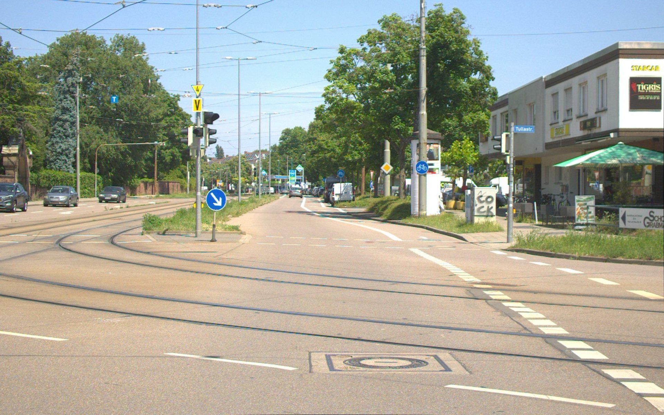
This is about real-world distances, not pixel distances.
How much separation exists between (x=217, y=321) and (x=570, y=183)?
5358 centimetres

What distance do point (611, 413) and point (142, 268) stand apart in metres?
14.1

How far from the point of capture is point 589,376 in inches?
369

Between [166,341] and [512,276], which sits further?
[512,276]

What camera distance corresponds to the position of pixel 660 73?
45.2 m

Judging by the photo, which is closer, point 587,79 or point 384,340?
point 384,340

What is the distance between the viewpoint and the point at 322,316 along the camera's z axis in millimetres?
13580

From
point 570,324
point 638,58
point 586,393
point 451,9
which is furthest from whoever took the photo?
point 451,9

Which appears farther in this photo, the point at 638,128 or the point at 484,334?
the point at 638,128

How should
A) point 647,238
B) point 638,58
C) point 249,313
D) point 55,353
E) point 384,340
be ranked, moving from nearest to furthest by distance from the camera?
point 55,353 < point 384,340 < point 249,313 < point 647,238 < point 638,58

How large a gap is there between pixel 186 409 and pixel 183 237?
25.4 metres

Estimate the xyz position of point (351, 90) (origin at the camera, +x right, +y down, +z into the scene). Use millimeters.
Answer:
(1223, -6276, 66057)

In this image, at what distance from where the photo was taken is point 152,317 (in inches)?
519

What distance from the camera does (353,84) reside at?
6508 centimetres

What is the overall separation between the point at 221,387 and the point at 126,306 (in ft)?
20.4

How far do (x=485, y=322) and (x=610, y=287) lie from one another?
5.89m

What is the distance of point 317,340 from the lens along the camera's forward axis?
11.4m

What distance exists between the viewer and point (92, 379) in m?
8.68

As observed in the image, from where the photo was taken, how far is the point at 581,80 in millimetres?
53712

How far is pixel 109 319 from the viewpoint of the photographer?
13.0 meters

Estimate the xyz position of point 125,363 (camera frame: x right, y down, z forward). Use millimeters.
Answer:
(-1648, 1284, 9554)

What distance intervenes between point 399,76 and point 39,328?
48821 mm

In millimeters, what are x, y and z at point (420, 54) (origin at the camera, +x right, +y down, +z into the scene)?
(4693, -7622, 61207)
